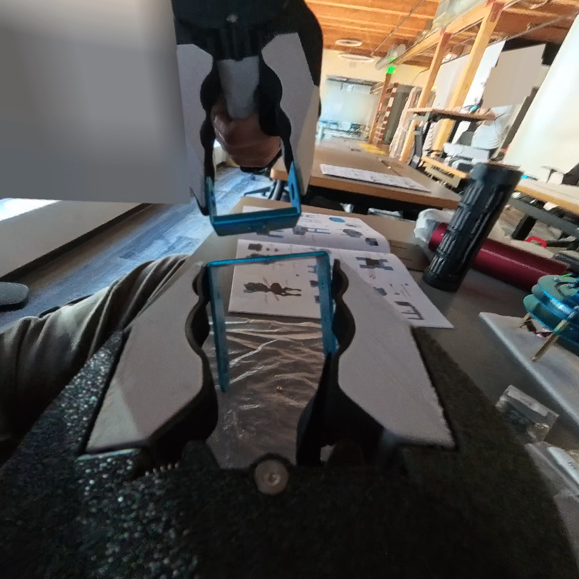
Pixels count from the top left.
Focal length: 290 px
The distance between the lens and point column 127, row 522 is 4 centimeters.
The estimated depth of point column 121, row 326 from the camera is 44 centimeters.
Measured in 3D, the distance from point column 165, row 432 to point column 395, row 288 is 43 centimeters.
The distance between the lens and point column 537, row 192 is 163 centimeters.
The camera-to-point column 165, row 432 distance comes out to 6 centimeters.
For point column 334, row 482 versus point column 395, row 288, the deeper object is point column 395, row 288.
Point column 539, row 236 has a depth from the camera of 359 centimeters.
